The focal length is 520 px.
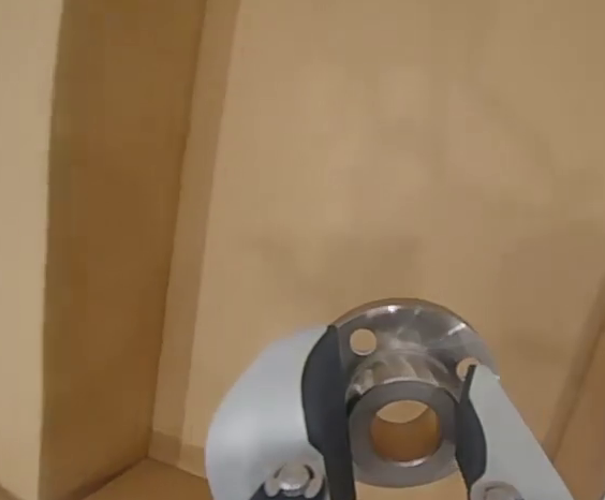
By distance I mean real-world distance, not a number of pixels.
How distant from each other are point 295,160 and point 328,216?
0.087 ft

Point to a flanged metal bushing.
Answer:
[403,405]

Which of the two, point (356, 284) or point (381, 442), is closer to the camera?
point (381, 442)

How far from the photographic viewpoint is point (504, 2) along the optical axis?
0.207 m

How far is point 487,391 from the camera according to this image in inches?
4.21

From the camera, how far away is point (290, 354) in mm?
111

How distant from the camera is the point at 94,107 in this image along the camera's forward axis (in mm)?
198

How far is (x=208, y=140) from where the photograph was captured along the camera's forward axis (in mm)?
242

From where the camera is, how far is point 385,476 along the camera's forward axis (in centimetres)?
12.3

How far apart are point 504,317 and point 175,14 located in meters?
0.176

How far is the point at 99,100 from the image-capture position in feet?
0.655

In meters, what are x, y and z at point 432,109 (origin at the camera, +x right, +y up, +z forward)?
(0.052, 0.055, 0.216)

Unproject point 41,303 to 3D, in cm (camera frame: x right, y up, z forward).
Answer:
(-9.1, -1.9, 19.0)

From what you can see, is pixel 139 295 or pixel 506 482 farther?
pixel 139 295

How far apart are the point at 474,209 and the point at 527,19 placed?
0.071 meters

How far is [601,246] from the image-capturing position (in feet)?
0.648

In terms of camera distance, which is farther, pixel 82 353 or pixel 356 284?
pixel 356 284

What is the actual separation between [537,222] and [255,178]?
0.119 meters
